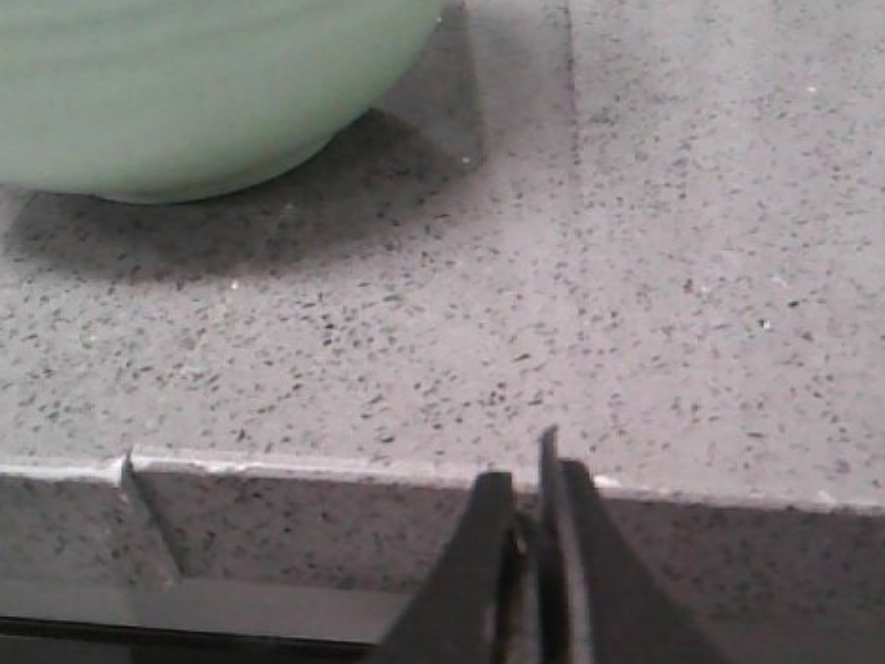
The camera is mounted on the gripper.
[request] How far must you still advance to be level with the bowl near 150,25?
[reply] 10.0 centimetres.
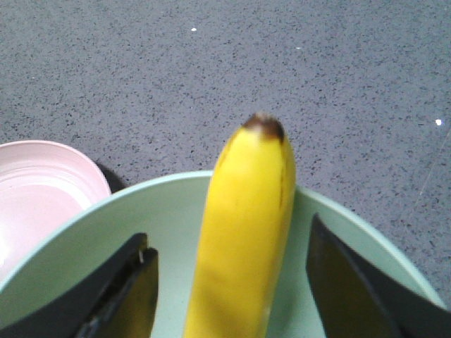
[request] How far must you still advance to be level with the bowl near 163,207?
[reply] 6.0 centimetres.
